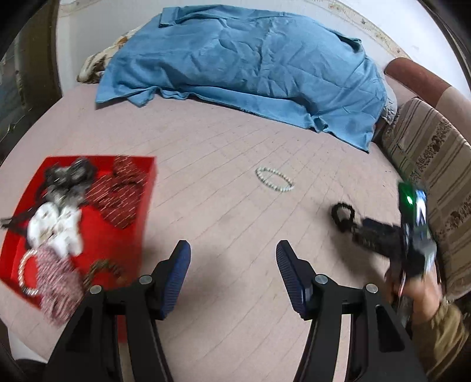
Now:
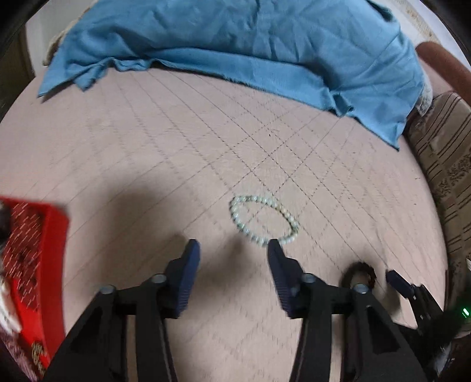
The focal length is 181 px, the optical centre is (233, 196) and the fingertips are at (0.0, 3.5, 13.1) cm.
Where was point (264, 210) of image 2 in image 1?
[273, 175]
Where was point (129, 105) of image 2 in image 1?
[182, 119]
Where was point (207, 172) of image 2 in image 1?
[242, 157]
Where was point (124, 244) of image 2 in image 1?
[200, 185]
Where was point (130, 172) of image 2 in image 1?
[198, 154]
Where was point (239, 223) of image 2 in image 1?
[261, 179]
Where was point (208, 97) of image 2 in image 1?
[234, 120]
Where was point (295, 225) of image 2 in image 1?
[291, 183]
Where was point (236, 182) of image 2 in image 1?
[258, 162]
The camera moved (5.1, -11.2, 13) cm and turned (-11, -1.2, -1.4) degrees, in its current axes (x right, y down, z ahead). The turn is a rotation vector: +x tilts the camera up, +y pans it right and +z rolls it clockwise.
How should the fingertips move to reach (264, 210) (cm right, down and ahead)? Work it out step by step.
In image 1: (273, 175)
Lens distortion: small
Without the rotation = (273, 175) rotated by (11, 1.2, 1.4) degrees = (280, 139)
Disparity in y = 139 - 210 = -71 px
Pixels from centre = 139 - 196 = -57 px
Depth = (focal length * move down - pixels from centre * move ahead) / disparity = (181 * (-11.2) - (-57) * 13) / (-71) = (-2027.2 - (-741)) / (-71) = -1286.2 / (-71) = 18.1 cm
Right of the camera = (x - centre x) * depth / focal length = (264 - 233) * 18.1 / 181 = 3.1 cm
Down from the camera = (y - centre y) * depth / focal length = (210 - 196) * 18.1 / 181 = 1.4 cm
Offset = (right, down, depth) - fingertips = (3.1, 1.4, 18.1) - (0.0, 3.5, 13.1) = (3.1, -2.1, 5.0) cm
Between the fingers? no
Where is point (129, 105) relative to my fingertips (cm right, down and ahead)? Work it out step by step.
In image 1: (182, 119)
Lens distortion: too large to triangulate
Depth by eye ~ 20.8 cm
Right of the camera ~ -15.4 cm
Down from the camera ~ -13.5 cm
Offset = (right, down, depth) - fingertips = (-15.4, -13.5, 20.8) - (0.0, 3.5, 13.1) = (-15.4, -17.0, 7.7) cm
Between the fingers? no
